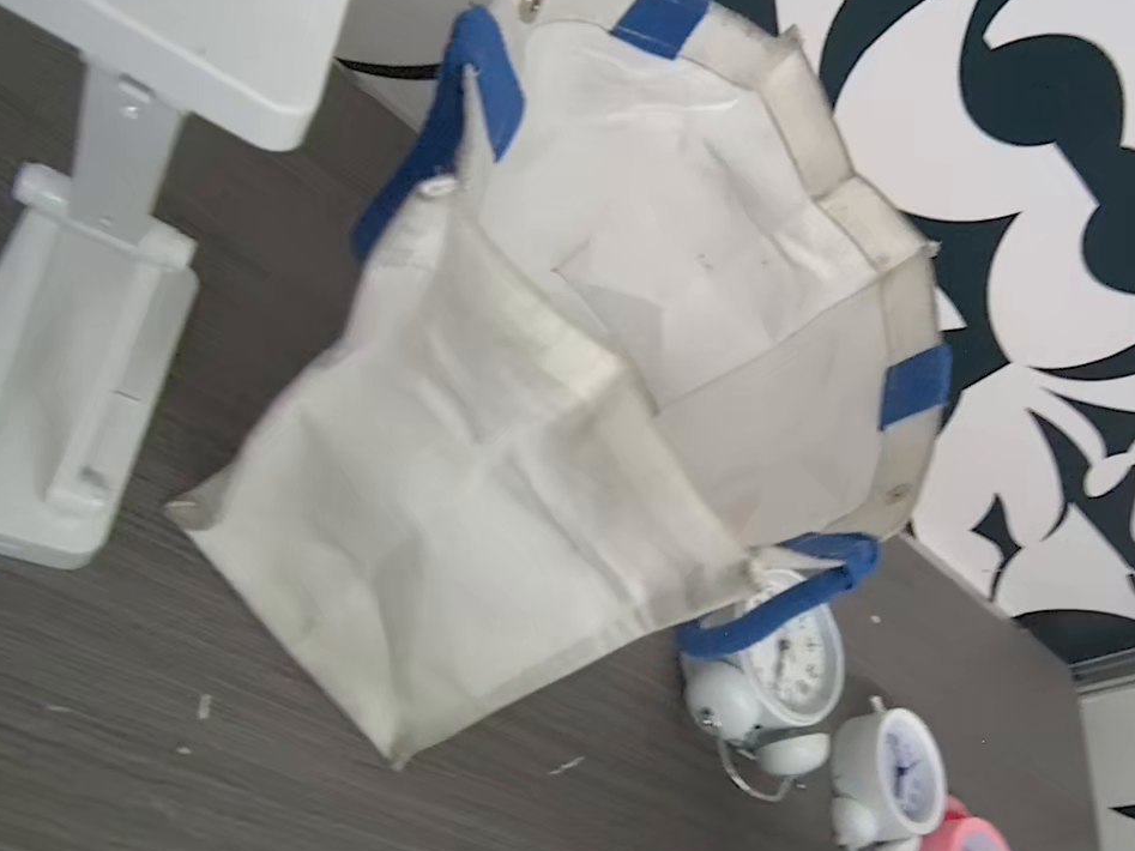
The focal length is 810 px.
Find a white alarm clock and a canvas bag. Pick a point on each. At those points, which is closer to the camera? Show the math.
White alarm clock: at (761, 693), depth ≈ 50.9 cm
Canvas bag: at (626, 393), depth ≈ 23.7 cm
Compare the depths: 23.7 < 50.9
Closer: canvas bag
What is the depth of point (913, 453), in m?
0.38
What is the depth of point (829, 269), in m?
0.46
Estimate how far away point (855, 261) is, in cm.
45.1
